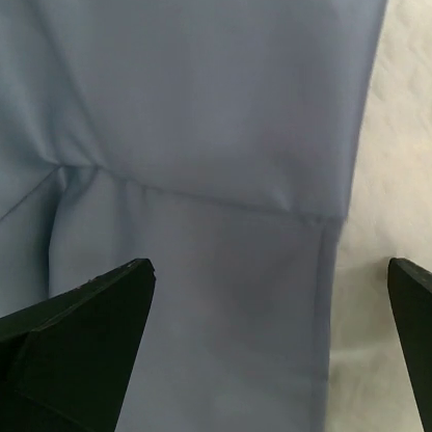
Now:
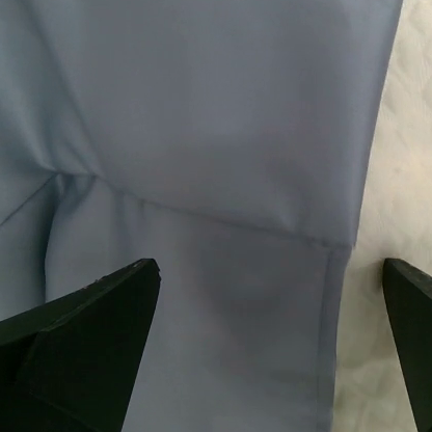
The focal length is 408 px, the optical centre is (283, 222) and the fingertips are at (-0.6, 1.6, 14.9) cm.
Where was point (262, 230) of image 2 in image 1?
[257, 211]
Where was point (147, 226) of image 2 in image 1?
[150, 211]
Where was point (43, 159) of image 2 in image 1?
[46, 153]
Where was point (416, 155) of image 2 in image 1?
[403, 140]
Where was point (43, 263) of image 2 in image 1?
[46, 255]
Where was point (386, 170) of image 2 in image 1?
[375, 154]
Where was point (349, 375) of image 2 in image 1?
[345, 354]
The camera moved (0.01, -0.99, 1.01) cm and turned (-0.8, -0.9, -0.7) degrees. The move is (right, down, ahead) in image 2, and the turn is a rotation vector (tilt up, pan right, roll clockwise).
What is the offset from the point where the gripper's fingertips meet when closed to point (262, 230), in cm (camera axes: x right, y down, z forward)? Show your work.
Match in image 1: (257, 211)
Lens distortion: small
Without the rotation = (257, 211) rotated by (0.8, 0.9, 0.7) degrees = (264, 205)
Disparity in y = 205 − 230 = -25 px
Pixels from centre = 205 − 222 = -17 px
Depth = (focal length × move down − pixels from centre × move ahead) ÷ disparity = (408 × (-0.99) − (-17) × 1.01) ÷ (-25) = (-403.92 − (-17.17)) ÷ (-25) = -386.75 ÷ (-25) = 15.5 cm
Right of the camera = (x − centre x) × depth ÷ focal length = (262 − 283) × 15.5 ÷ 408 = -0.8 cm
Down from the camera = (y − centre y) × depth ÷ focal length = (230 − 222) × 15.5 ÷ 408 = 0.3 cm
Offset = (right, down, depth) − fingertips = (-0.8, 0.3, 15.5) − (-0.6, 1.6, 14.9) = (-0.2, -1.3, 0.6) cm
Between the fingers? maybe
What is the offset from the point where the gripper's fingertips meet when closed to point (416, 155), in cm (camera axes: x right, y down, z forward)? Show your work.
Match in image 1: (403, 140)
Lens distortion: small
Without the rotation = (403, 140) rotated by (0.8, 0.9, 0.7) degrees = (411, 135)
Disparity in y = 135 − 155 = -20 px
Pixels from centre = 135 − 222 = -87 px
Depth = (focal length × move down − pixels from centre × move ahead) ÷ disparity = (408 × (-0.99) − (-87) × 1.01) ÷ (-20) = (-403.92 − (-87.87)) ÷ (-20) = -316.05 ÷ (-20) = 15.8 cm
Right of the camera = (x − centre x) × depth ÷ focal length = (416 − 283) × 15.8 ÷ 408 = 5.2 cm
Down from the camera = (y − centre y) × depth ÷ focal length = (155 − 222) × 15.8 ÷ 408 = -2.6 cm
Offset = (right, down, depth) − fingertips = (5.2, -2.6, 15.8) − (-0.6, 1.6, 14.9) = (5.8, -4.2, 0.9) cm
Between the fingers? no
